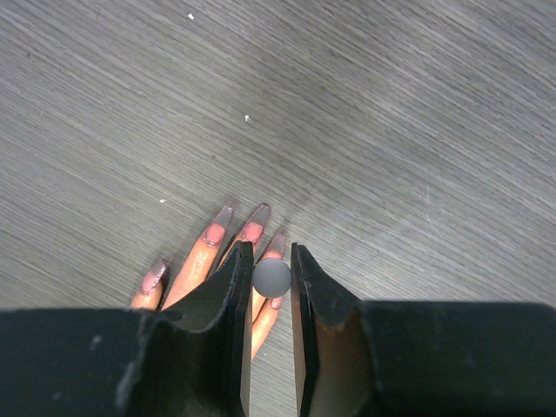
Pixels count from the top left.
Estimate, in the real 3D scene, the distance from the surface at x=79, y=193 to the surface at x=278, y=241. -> Around 12.9 cm, point to point.
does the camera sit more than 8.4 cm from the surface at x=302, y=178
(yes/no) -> yes
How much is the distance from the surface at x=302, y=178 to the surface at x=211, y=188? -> I get 5.4 cm.
